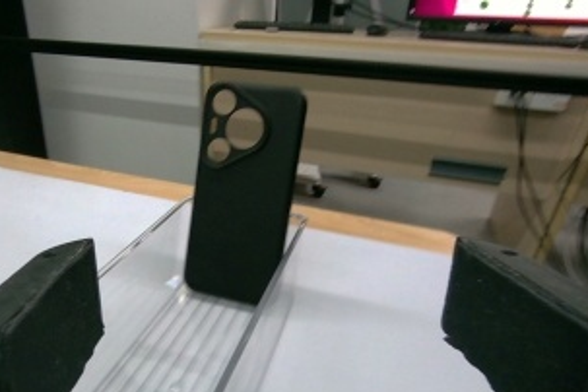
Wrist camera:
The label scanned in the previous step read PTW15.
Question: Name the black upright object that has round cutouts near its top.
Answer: A phone case

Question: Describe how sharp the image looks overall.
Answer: Slightly blurry and grainy

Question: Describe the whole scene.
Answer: A black phone case stands upright in a clear plastic container on a white tabletop with a wooden edge. Two dark gripper fingers show at the lower left and right. Behind the table are a desk with computer equipment, some cables and a grey panel.

Question: How wide should I open the fingers to get around the phone case at column 247, row 195? Roughly is fine.
Answer: That'd be about 3 inches.

Question: What is the longest dimension of the phone case at column 247, row 195? Roughly is fine.
Answer: Roughly 6 inches at its longest.

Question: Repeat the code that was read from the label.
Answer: PTW15

